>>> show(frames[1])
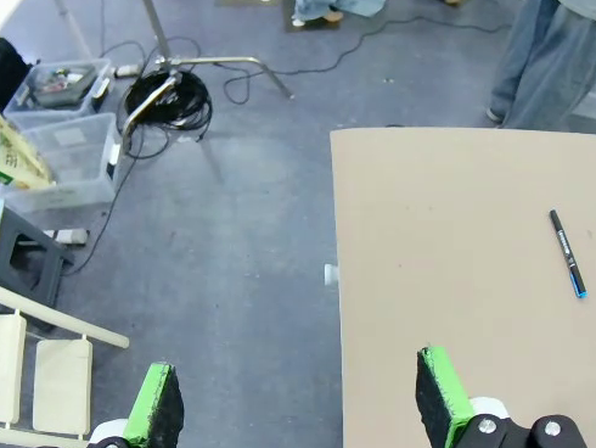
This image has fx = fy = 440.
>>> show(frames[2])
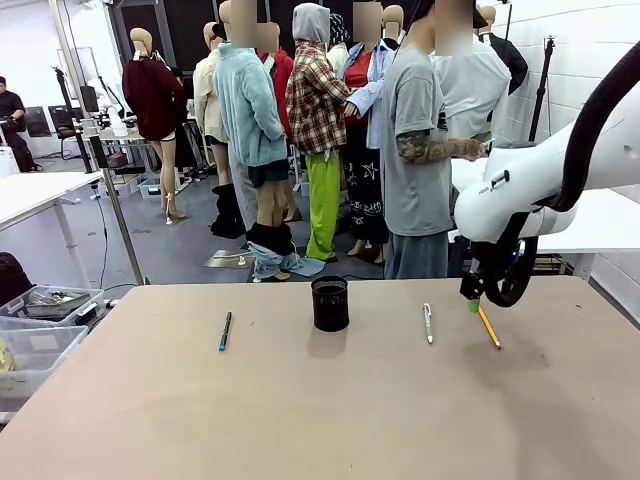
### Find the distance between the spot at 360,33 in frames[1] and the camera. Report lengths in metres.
2.10 m.

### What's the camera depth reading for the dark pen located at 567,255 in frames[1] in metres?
0.52 m.

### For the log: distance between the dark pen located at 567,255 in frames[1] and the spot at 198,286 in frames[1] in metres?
1.20 m.

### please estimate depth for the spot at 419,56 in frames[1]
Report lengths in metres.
2.00 m.

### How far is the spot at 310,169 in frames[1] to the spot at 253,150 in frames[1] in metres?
0.25 m.

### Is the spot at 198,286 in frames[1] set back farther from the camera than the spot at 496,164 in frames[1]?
Yep.

